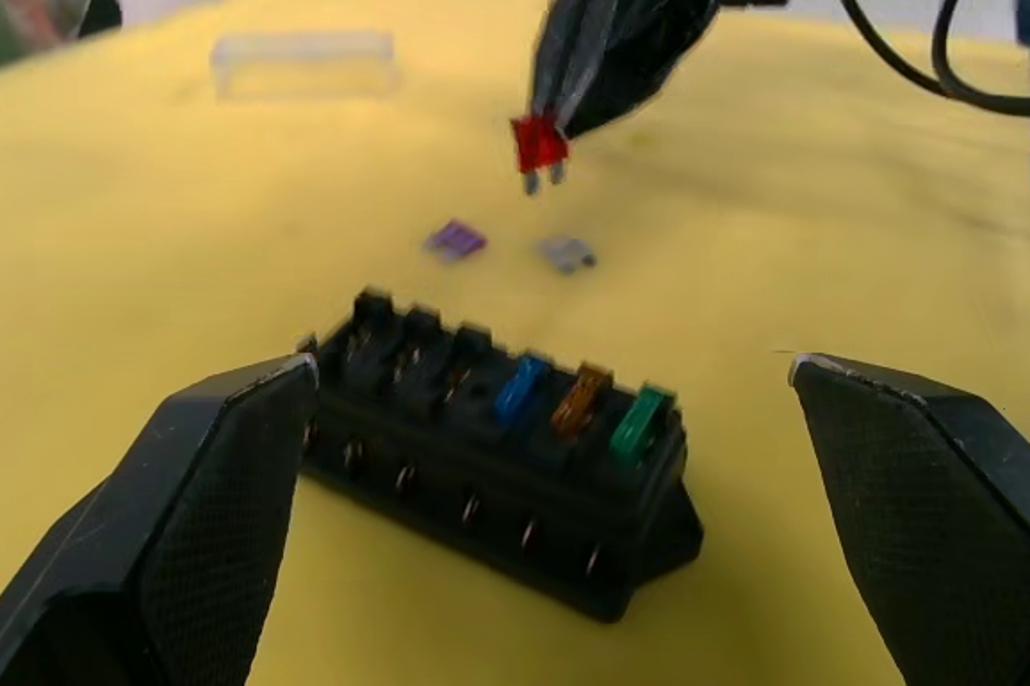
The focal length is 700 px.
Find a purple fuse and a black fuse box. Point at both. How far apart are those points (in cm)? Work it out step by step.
Purple fuse: at (457, 239), depth: about 27.4 cm
Black fuse box: at (437, 430), depth: about 15.7 cm
Difference in the image plane: about 5.6 cm
Depth difference = 27.4 - 15.7 = 11.7 cm
Total distance = sqrt(difference in the image plane^2 + depth difference^2) = sqrt(5.6^2 + 11.7^2) = 13.0 cm
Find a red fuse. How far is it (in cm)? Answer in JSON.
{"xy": [544, 147], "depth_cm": 17.1}
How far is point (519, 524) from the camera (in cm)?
15.3
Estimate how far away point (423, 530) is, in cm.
16.9
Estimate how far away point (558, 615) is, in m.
0.158
